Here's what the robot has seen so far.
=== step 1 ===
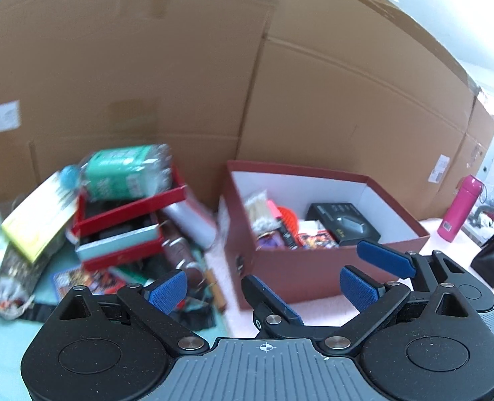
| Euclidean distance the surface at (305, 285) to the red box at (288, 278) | 3.4 centimetres |
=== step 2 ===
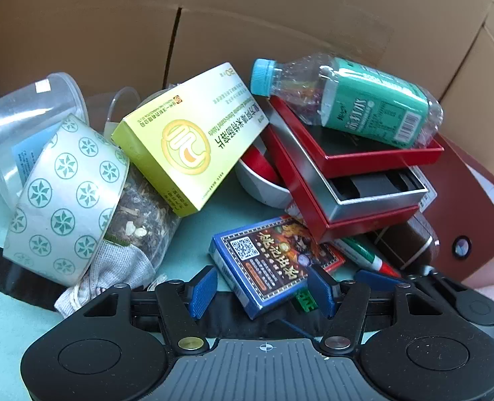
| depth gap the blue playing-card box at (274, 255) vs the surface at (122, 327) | 10.7 centimetres |
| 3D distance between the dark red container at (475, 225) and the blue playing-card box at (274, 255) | 21.0 centimetres |
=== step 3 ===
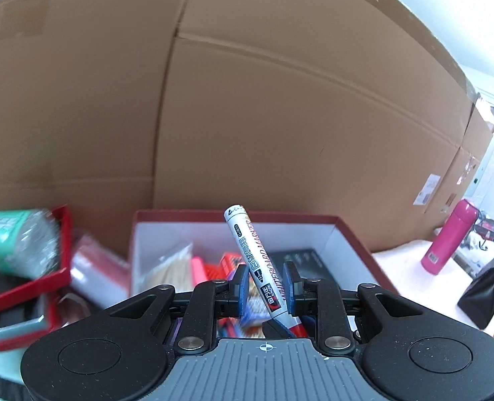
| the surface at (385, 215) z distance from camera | 48.3 centimetres |
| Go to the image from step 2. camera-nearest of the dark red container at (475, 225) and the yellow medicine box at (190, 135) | the yellow medicine box |
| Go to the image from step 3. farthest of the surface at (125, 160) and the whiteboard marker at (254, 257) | the surface at (125, 160) |
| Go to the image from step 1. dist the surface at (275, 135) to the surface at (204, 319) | 28.6 centimetres |
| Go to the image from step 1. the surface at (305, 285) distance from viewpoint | 27.6 centimetres |
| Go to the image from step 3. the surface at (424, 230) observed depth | 62.9 centimetres |
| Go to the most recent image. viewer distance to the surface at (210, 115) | 25.3 centimetres |
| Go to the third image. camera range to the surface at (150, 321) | 6.9 centimetres |
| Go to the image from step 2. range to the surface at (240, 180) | 22.0 centimetres |
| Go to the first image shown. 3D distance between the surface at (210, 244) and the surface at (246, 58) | 27.0 centimetres |
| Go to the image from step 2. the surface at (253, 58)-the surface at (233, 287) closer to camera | the surface at (233, 287) |
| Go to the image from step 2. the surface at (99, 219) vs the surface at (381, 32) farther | the surface at (381, 32) |
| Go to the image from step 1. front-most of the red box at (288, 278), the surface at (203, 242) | the red box at (288, 278) |
